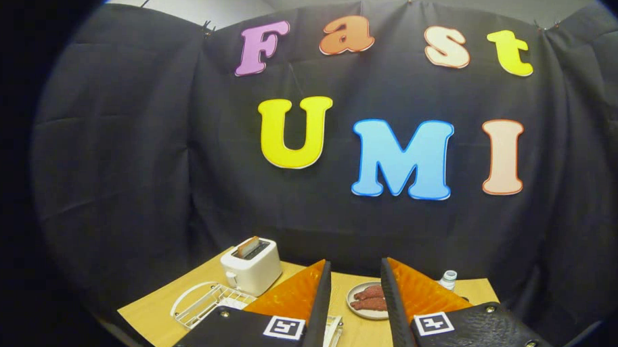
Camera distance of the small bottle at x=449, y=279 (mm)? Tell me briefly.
428 millimetres or so.
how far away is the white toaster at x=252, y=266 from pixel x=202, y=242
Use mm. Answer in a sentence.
That's roughly 713 millimetres.
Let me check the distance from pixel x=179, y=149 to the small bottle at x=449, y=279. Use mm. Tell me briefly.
Approximately 1311 millimetres.
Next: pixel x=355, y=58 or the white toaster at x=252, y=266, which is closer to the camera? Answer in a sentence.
The white toaster at x=252, y=266 is closer to the camera.
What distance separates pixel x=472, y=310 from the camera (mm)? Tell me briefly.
About 52 millimetres from the camera.
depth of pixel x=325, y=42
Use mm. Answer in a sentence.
The camera is 778 millimetres from pixel x=325, y=42.
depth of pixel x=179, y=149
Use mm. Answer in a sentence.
It's 1046 millimetres away.
